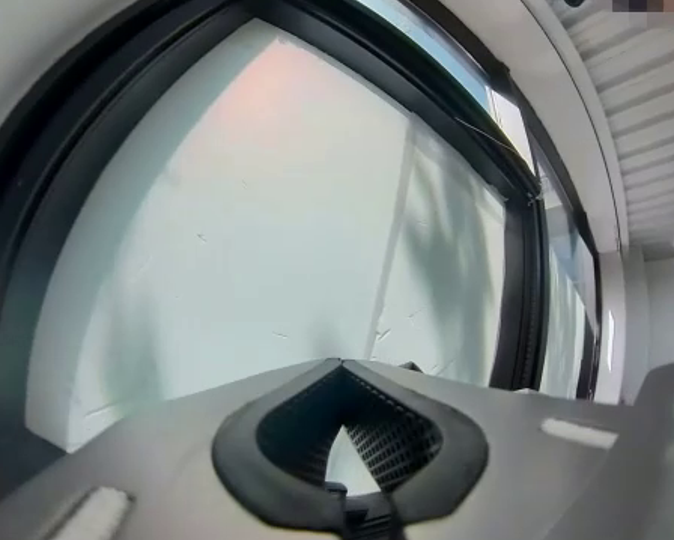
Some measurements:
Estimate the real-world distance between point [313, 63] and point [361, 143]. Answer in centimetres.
18.3cm
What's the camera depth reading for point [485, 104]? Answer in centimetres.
71.1cm
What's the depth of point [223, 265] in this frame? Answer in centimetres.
24.0cm
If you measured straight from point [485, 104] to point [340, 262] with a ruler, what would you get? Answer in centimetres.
100.3cm
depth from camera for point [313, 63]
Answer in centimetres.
31.5cm
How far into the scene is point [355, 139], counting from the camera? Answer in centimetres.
34.1cm
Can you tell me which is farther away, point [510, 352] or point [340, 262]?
point [510, 352]
